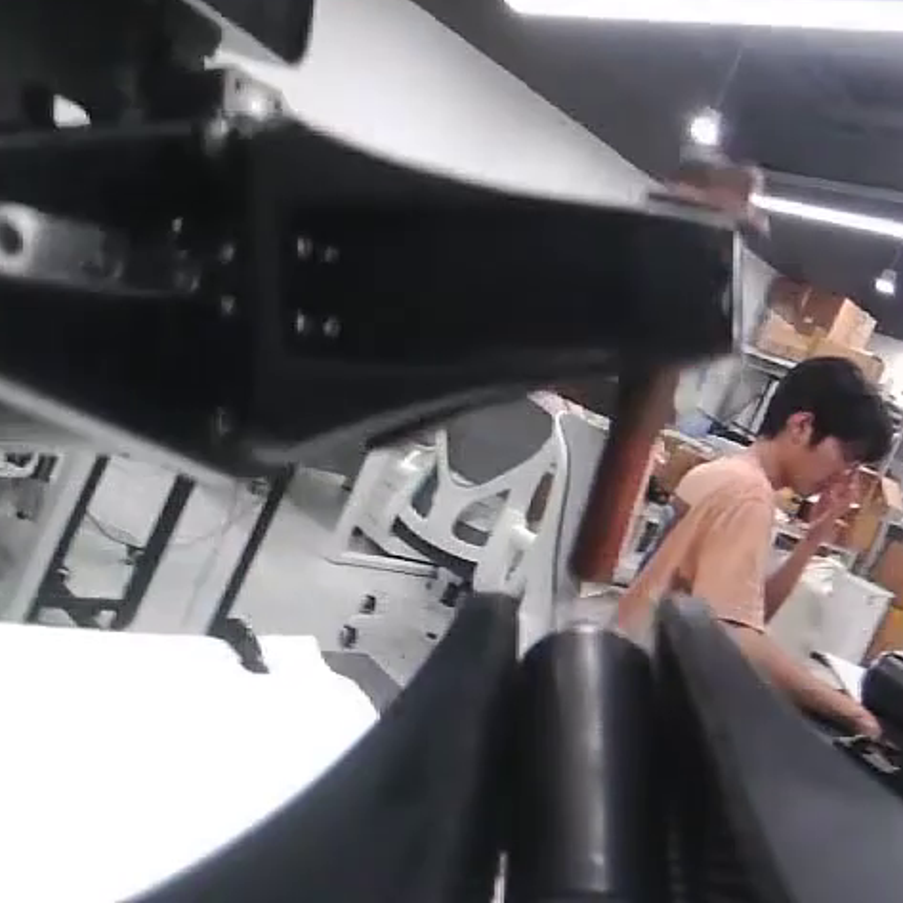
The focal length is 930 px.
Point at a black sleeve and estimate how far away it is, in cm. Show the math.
Location: (588, 753)
Edges: (508, 767), (655, 762)
Size in the image = sqrt((655 - 508)**2 + (767 - 762)**2) = 147 px
Actual size ~ 1.5 cm
Depth = focal length * actual size / size in the image = 930 * 1.5 / 147 = 9.5 cm
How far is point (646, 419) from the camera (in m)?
0.148
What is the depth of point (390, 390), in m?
0.148
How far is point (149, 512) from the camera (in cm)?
318.1
